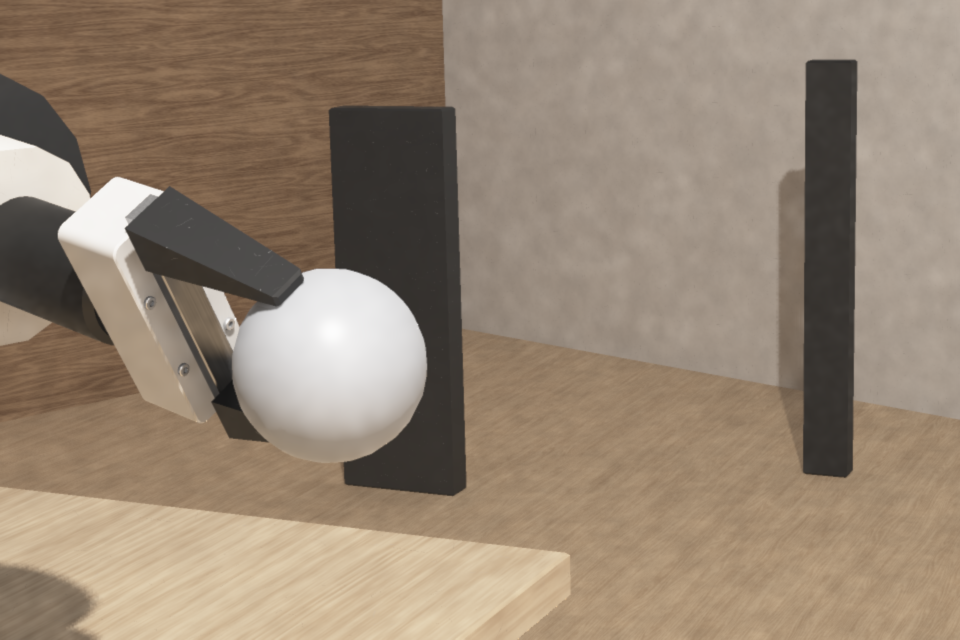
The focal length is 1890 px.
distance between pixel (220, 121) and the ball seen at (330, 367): 12.7 feet
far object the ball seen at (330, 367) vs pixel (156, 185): pixel (156, 185)
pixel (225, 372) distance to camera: 2.3 feet
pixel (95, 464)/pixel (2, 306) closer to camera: pixel (2, 306)
